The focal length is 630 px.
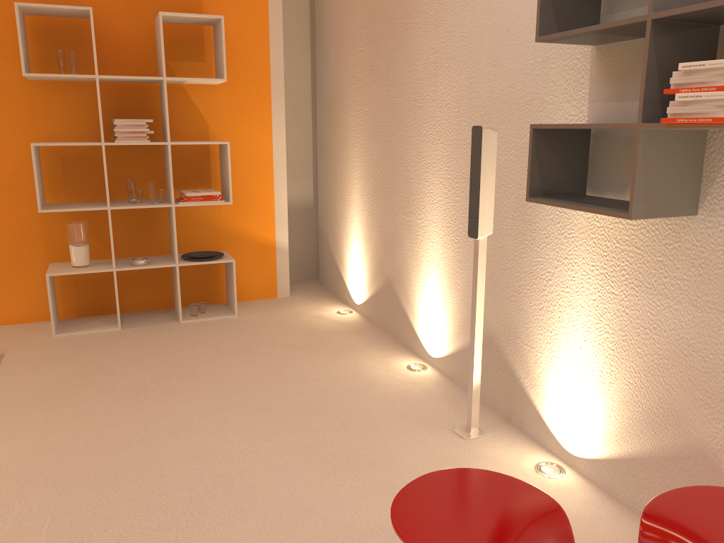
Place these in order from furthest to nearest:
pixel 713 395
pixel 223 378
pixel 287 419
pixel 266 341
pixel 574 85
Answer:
1. pixel 266 341
2. pixel 223 378
3. pixel 287 419
4. pixel 574 85
5. pixel 713 395

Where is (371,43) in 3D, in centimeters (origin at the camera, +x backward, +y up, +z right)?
(-393, 143, 6)

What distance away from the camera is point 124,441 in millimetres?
2679

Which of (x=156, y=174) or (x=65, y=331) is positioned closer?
(x=65, y=331)

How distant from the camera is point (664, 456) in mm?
2039

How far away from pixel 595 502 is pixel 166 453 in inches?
66.0

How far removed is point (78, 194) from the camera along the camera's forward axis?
167 inches

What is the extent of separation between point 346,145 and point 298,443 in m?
2.46

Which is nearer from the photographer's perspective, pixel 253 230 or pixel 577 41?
pixel 577 41

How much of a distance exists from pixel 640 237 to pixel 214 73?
131 inches

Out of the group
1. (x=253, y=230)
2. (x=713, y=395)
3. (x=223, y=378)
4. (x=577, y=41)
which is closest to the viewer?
(x=713, y=395)

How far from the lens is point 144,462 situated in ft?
8.25

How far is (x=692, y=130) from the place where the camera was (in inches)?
69.7

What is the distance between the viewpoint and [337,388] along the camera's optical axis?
10.6 feet

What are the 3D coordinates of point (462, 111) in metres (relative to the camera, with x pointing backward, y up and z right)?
(-3.00, 0.77, 0.48)

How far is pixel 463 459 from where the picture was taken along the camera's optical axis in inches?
99.9

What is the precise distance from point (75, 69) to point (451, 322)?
107 inches

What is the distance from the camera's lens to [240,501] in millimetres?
2250

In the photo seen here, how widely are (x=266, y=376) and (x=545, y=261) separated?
164 cm

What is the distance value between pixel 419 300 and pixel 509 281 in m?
0.91

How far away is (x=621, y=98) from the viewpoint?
2.08m

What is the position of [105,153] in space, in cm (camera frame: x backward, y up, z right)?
(-426, 80, -174)

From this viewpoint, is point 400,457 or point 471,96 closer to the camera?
point 400,457
